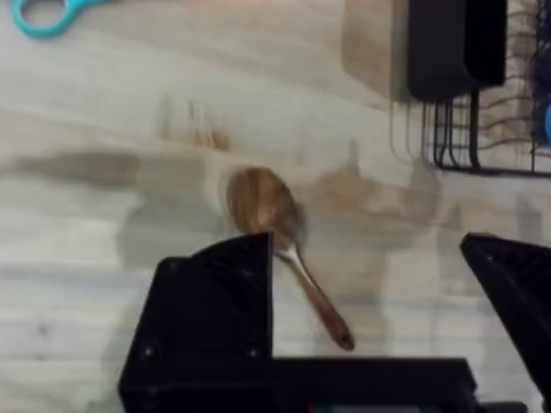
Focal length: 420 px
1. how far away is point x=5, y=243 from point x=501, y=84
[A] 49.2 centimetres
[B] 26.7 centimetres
[A] 49.2 centimetres
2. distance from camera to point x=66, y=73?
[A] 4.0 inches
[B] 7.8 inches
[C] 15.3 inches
[C] 15.3 inches
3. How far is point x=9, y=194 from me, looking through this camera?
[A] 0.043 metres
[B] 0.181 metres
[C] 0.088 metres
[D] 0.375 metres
[D] 0.375 metres
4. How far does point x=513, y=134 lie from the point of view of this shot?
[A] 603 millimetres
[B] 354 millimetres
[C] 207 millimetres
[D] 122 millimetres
[A] 603 millimetres
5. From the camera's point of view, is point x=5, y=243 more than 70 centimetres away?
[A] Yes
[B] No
[B] No
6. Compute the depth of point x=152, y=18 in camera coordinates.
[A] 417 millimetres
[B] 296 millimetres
[A] 417 millimetres
